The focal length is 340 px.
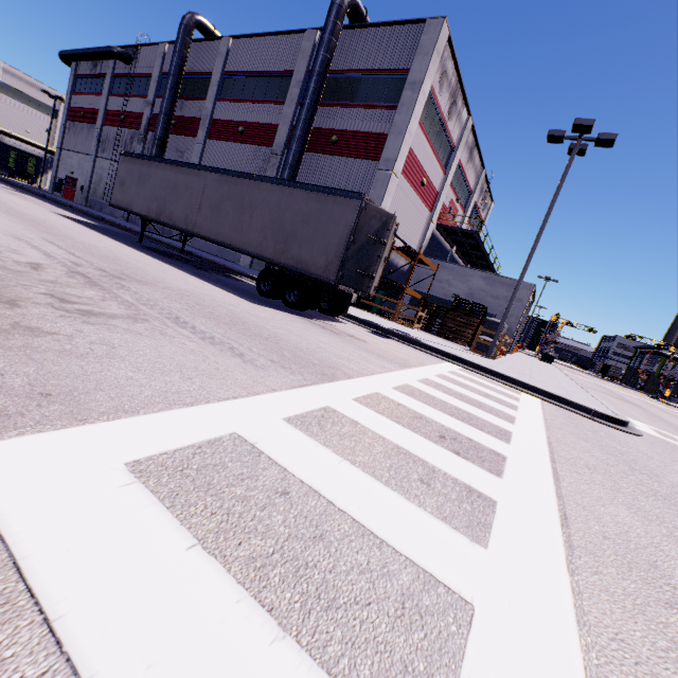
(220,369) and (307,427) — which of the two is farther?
(220,369)

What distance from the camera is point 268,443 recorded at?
2.65 metres

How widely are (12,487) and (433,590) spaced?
6.91ft

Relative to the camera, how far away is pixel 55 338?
320cm

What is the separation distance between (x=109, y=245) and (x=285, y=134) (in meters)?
14.6

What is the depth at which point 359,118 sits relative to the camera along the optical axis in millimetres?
19109

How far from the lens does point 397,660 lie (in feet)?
4.51

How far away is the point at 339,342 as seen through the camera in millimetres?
8109

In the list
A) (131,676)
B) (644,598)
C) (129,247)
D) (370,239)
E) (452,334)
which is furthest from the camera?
(452,334)

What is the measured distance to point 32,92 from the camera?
51.7 m

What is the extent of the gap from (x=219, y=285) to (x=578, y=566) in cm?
1078

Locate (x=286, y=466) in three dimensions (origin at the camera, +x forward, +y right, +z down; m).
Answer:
(2.43, -0.38, 0.91)

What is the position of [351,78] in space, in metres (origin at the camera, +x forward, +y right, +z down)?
(19.59, 0.70, -15.03)

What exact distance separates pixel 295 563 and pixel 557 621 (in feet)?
4.93

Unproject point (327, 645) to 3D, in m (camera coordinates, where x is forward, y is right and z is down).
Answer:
(1.34, -0.04, 1.21)

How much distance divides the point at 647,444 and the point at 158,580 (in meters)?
11.5

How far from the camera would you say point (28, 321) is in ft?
11.0

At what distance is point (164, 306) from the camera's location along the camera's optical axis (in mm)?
5809

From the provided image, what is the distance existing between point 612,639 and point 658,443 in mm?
10784

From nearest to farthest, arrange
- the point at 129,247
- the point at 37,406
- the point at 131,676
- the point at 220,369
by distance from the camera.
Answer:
the point at 131,676, the point at 37,406, the point at 220,369, the point at 129,247

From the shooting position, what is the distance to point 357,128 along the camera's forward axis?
1917 centimetres

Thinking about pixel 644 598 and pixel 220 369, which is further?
pixel 220 369
